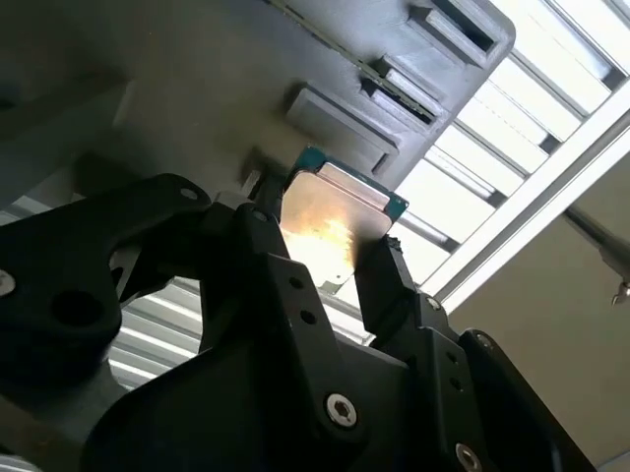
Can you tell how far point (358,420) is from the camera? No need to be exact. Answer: Approx. 6 centimetres.
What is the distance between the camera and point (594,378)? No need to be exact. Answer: Approx. 159 centimetres.
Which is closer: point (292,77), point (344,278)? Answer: Point (344,278).
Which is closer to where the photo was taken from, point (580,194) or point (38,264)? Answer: Point (38,264).
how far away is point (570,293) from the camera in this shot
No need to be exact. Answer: Approx. 133 centimetres.
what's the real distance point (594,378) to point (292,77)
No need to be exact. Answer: Approx. 195 centimetres.
